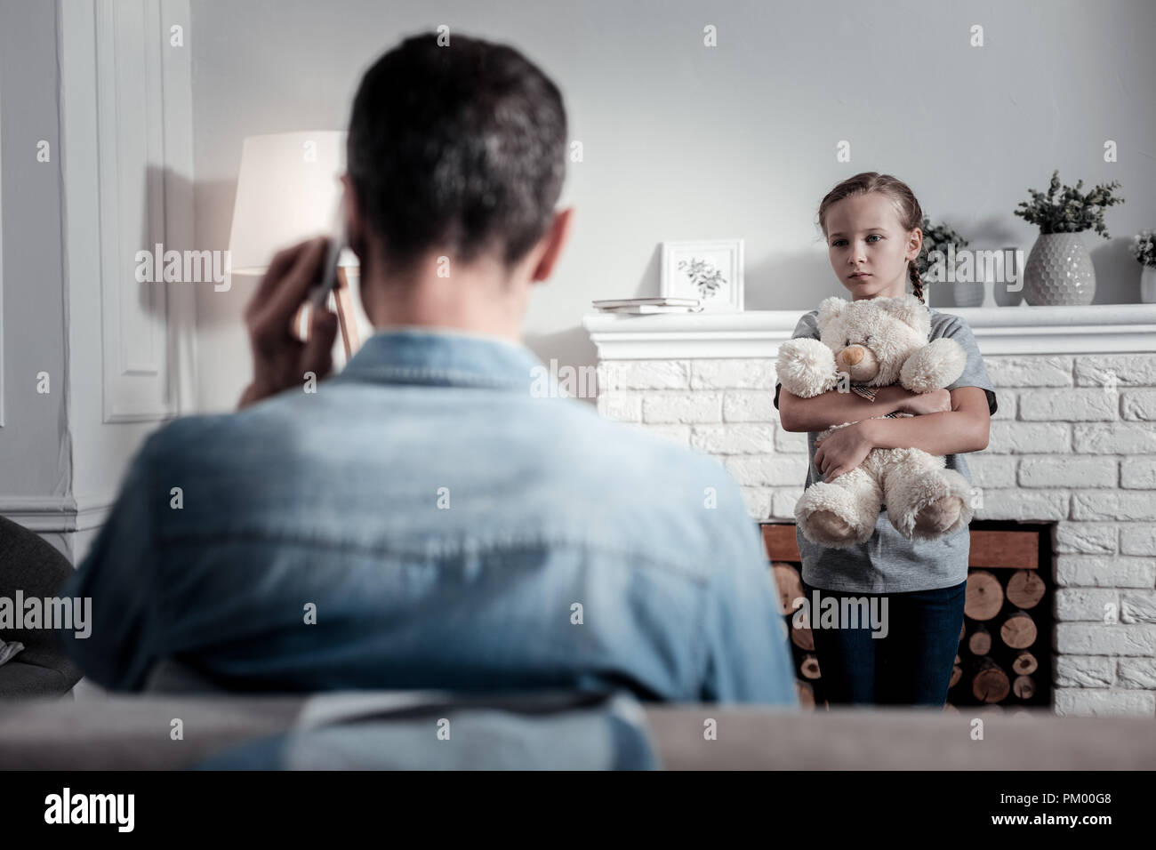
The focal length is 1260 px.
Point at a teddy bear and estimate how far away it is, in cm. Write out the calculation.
Pixel: (882, 471)
Opposite edges: (863, 300), (903, 535)
Size in the image = sqrt((903 - 863)^2 + (535 - 300)^2) = 238 px
True size ≈ 37.6 cm
Distance = focal length * true size / size in the image = 1260 * 37.6 / 238 = 199.1 cm
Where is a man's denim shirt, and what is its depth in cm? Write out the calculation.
Pixel: (431, 541)
Opposite edges: (102, 530), (766, 565)
Size in the image = sqrt((766 - 102)^2 + (565 - 530)^2) = 665 px
True size ≈ 52.7 cm
Distance = focal length * true size / size in the image = 1260 * 52.7 / 665 = 99.9 cm
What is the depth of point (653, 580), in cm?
101.0
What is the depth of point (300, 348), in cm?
116.1
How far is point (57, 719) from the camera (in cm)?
90.3
